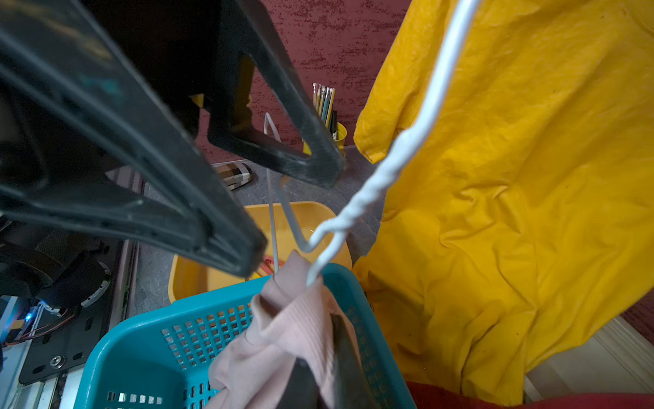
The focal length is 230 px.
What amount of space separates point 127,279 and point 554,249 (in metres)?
0.625

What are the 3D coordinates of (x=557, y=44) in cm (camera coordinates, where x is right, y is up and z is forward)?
(23.1, 14.9, 23.1)

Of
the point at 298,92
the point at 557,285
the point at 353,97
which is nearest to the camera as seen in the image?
the point at 298,92

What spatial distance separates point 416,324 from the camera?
343 mm

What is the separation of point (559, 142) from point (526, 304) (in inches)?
7.78

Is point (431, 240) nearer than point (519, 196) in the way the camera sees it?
No

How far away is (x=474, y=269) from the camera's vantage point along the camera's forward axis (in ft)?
1.218

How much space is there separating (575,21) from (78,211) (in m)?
0.377

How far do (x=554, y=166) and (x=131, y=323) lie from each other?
51.0 centimetres

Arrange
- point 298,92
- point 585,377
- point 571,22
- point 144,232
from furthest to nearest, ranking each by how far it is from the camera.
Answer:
point 585,377, point 571,22, point 298,92, point 144,232

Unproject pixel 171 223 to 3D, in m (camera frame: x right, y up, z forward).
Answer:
(-0.041, -0.005, 0.059)

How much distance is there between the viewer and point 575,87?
241 mm

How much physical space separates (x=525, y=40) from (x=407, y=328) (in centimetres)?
35.6

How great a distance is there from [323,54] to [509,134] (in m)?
0.432

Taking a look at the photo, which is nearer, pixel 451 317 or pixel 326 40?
pixel 451 317

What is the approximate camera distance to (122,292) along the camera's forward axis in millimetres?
334

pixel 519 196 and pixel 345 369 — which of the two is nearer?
pixel 345 369

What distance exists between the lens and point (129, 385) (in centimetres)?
21.7

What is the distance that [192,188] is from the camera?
4.6 cm

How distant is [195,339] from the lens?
0.849 ft

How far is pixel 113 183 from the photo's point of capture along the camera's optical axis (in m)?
0.069

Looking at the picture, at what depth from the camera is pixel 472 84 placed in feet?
0.914

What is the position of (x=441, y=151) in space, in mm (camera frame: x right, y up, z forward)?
(173, 75, 349)
